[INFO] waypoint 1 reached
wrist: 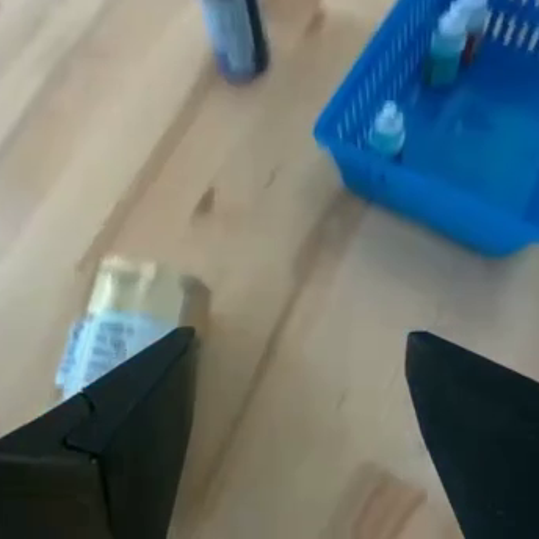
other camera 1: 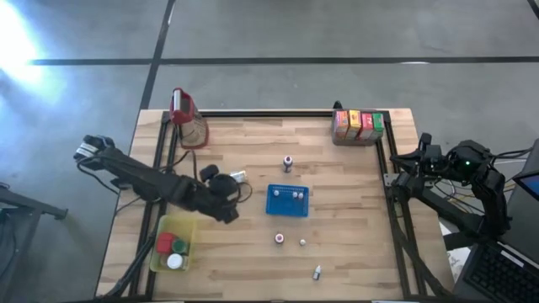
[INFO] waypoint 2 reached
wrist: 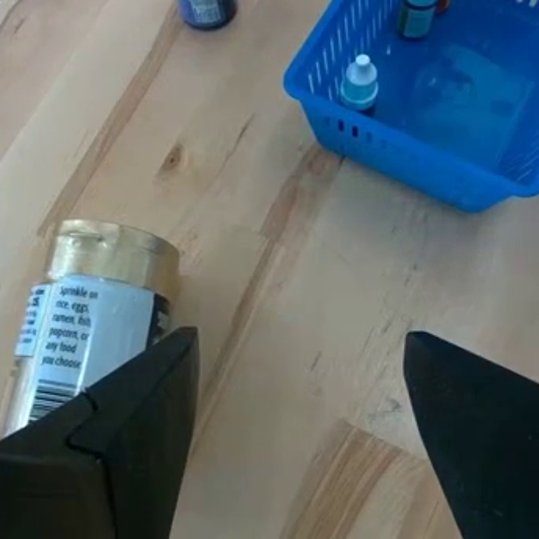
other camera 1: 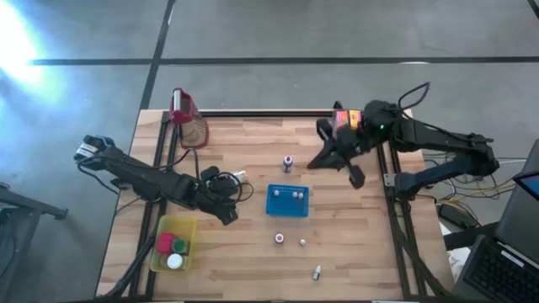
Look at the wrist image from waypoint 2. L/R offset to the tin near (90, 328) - Left: 73 millimeters
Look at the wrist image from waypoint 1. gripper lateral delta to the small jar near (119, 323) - Left: 65 millimeters
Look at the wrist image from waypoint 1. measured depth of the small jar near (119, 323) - 203 millimeters
